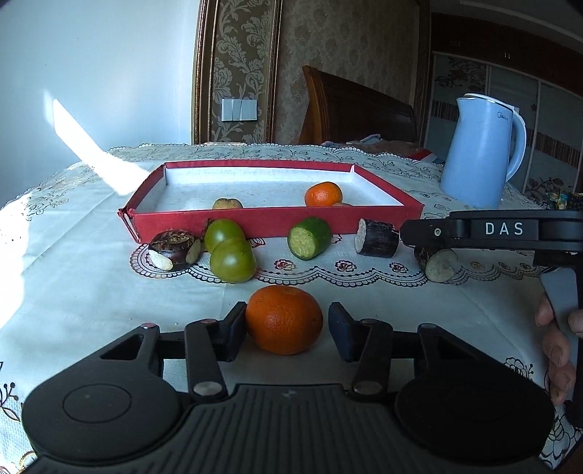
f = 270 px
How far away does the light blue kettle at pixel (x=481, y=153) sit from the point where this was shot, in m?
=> 0.418
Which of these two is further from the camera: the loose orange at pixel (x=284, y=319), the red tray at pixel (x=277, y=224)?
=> red tray
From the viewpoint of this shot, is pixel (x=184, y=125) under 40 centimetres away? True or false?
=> false
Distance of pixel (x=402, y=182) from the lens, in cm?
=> 50.8
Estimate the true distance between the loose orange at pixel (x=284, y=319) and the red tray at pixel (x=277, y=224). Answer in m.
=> 0.136
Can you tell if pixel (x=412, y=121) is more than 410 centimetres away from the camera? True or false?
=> false
